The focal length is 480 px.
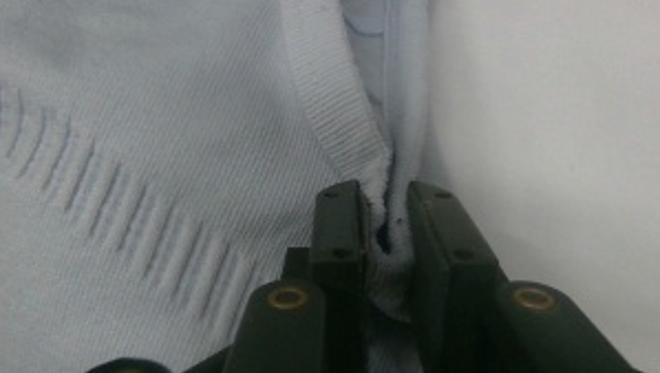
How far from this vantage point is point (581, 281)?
137 mm

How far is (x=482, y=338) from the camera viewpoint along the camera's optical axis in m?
0.076

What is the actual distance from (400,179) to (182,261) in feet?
0.207

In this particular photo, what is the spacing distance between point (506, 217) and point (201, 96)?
0.331 feet

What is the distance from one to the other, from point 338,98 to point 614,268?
94mm

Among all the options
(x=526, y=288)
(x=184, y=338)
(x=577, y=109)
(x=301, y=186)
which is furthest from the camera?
(x=577, y=109)

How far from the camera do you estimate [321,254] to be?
80mm

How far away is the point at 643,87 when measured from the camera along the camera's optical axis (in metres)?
0.163

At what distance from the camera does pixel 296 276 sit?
8.6 cm

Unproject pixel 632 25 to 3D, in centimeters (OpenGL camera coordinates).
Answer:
(11.2, 5.9, -17.6)

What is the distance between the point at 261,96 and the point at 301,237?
4.9cm

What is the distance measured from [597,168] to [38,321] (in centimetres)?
16.7

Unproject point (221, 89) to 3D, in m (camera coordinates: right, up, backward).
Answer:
(-0.034, 0.030, -0.151)

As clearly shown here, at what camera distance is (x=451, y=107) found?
0.170 metres

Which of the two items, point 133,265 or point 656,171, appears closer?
point 133,265

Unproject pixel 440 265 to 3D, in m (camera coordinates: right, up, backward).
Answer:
(0.018, -0.013, -0.078)

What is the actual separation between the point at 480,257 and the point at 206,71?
4.37 inches

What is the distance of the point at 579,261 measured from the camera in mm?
139

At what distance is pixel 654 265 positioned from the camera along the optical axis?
5.34 inches

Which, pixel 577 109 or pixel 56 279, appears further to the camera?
pixel 577 109

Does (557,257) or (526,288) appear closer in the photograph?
(526,288)

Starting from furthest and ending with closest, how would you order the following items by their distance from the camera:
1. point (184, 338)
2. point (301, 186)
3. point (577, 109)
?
1. point (577, 109)
2. point (301, 186)
3. point (184, 338)

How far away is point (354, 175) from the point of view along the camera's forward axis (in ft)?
0.453
